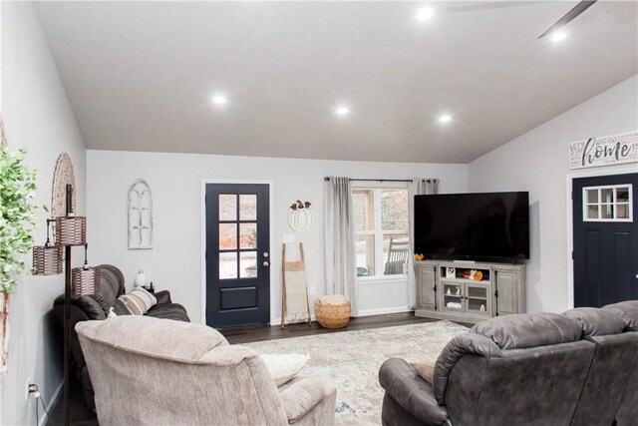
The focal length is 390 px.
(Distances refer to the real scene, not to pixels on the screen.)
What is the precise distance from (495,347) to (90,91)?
402 cm

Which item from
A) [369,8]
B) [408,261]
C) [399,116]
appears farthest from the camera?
[408,261]

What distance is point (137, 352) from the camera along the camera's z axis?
169 cm

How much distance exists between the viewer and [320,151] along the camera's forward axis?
18.5 ft

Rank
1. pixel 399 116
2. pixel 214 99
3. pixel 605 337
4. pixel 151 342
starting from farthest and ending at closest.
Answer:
pixel 399 116
pixel 214 99
pixel 605 337
pixel 151 342

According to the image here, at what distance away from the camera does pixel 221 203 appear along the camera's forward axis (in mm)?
5461

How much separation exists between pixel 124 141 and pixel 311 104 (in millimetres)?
2378

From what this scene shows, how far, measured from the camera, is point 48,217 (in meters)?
2.89

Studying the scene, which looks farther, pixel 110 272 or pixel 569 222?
pixel 569 222

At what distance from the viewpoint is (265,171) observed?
5684 millimetres

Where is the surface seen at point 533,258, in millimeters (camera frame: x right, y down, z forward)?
(3029, 647, 5543)

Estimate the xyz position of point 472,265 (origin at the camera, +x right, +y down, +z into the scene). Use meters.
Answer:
(2.23, 0.77, 5.73)

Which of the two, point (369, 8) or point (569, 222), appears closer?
point (369, 8)

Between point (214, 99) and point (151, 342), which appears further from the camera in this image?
point (214, 99)

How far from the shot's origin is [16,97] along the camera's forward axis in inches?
88.8

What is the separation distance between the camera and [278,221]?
5703mm

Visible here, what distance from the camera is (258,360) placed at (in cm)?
158

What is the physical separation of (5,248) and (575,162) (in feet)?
18.5

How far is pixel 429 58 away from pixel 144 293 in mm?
3844

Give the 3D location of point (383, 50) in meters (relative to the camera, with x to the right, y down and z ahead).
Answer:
(0.56, -1.43, 3.45)

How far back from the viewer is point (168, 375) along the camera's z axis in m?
1.66

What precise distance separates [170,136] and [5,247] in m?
3.44

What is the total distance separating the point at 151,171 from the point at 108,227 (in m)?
0.89
